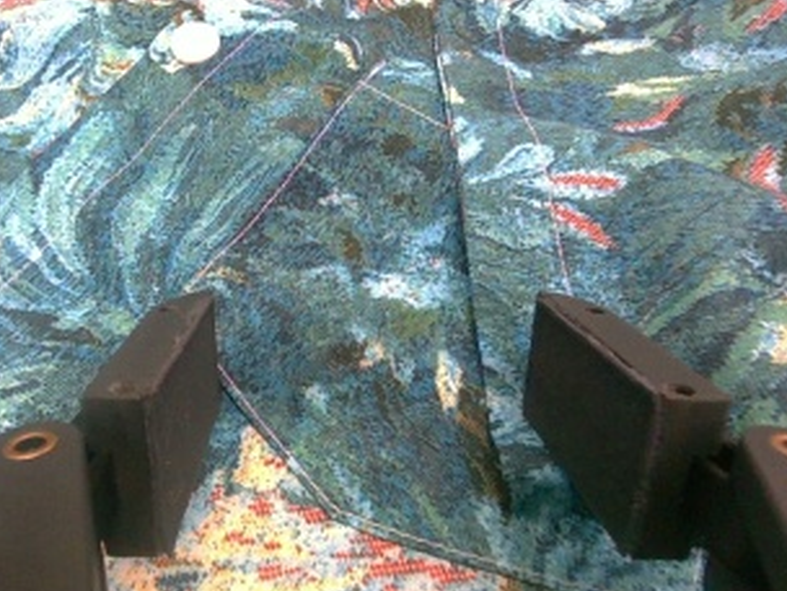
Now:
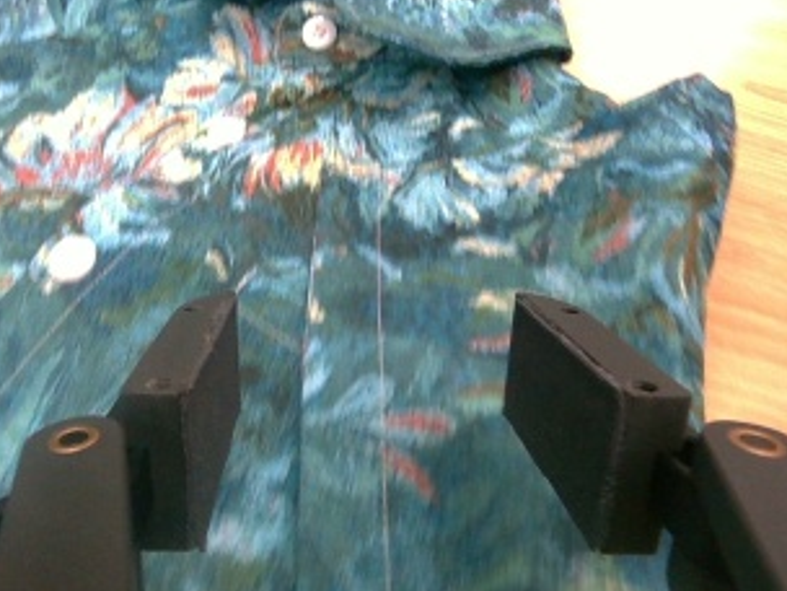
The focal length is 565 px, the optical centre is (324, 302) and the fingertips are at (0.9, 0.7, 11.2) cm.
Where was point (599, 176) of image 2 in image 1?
out of view
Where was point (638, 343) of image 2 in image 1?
out of view
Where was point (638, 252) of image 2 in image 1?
out of view
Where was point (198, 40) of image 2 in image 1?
out of view
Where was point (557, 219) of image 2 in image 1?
[697, 9]
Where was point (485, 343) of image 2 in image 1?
[631, 126]
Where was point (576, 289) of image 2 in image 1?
[729, 62]
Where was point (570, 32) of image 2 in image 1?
out of view
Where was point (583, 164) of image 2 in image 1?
out of view
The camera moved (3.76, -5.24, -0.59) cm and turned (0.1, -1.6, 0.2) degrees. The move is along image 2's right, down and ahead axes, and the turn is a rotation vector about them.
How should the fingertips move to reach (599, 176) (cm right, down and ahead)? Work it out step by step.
In image 1: out of view, so can't triangulate
Depth ≈ 14.1 cm
Right of the camera = (x - centre x) · depth / focal length = (599 - 324) · 14.1 / 565 = 6.9 cm
Down from the camera = (y - centre y) · depth / focal length = (176 - 302) · 14.1 / 565 = -3.1 cm
From the fingertips = (right, down, depth) - fingertips = (6.9, -3.1, 14.1) - (0.9, 0.7, 11.2) = (6.0, -3.8, 2.9) cm
Would closing now pinch that exact spot? no
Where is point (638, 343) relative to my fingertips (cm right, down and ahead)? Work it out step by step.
In image 1: out of view, so can't triangulate
Depth ≈ 11.9 cm
Right of the camera = (x - centre x) · depth / focal length = (638 - 324) · 11.9 / 565 = 6.6 cm
Down from the camera = (y - centre y) · depth / focal length = (343 - 302) · 11.9 / 565 = 0.9 cm
From the fingertips = (right, down, depth) - fingertips = (6.6, 0.9, 11.9) - (0.9, 0.7, 11.2) = (5.7, 0.2, 0.7) cm
Would closing now pinch that exact spot? no
